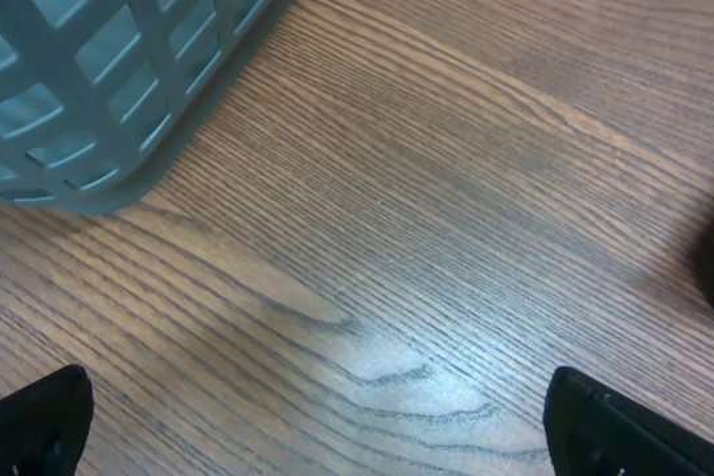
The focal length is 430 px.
1. Gripper-frame vertical error to the basket located at (12, 94) (centimetres)? Return JSON. Positive means down.
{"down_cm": -5.8}
2. Relative to where the hand is now, is the basket located at (12, 94) left or right? Return JSON.
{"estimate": "left"}
3. How far away along the pointing direction is the basket located at (12, 94) from the gripper fingertips (centimetres)? Return JSON.
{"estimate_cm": 4.1}
